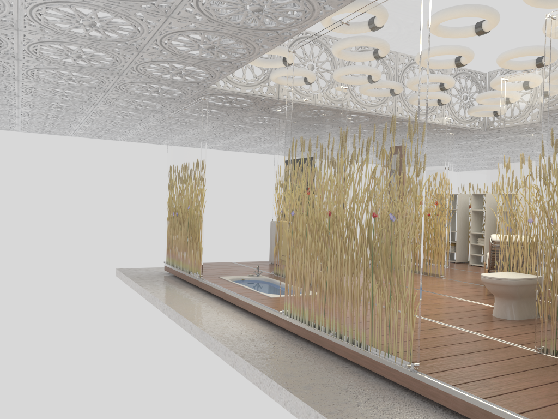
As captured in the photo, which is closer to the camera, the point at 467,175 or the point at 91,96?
the point at 91,96

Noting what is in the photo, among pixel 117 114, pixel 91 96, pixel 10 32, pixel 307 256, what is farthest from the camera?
pixel 117 114

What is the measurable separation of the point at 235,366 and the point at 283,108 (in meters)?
4.47

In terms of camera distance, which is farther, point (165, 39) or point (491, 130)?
point (491, 130)

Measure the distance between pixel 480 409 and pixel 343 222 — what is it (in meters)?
1.66

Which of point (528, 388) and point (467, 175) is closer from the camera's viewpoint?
point (528, 388)

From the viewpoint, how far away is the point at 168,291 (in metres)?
6.74

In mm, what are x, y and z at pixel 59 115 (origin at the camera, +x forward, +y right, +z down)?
(9935, -4509, -1921)

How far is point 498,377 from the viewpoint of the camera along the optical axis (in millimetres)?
3116

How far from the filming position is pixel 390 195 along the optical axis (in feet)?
11.1

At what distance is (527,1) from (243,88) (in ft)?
13.8

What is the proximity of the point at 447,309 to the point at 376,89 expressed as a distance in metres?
2.88

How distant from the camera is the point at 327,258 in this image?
13.3 ft

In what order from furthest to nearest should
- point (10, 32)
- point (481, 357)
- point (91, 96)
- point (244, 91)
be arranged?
point (91, 96)
point (244, 91)
point (10, 32)
point (481, 357)

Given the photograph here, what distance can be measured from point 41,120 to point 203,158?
5.58 m

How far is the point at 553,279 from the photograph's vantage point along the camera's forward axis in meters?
3.61

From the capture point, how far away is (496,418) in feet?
8.57

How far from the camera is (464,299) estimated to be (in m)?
5.95

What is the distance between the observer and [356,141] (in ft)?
12.3

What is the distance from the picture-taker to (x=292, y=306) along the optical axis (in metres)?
4.53

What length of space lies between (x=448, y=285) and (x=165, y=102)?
18.0ft

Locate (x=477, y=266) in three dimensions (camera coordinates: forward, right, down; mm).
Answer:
(9759, 4000, 1150)

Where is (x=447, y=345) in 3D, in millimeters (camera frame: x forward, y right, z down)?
(3839, 1340, 1080)
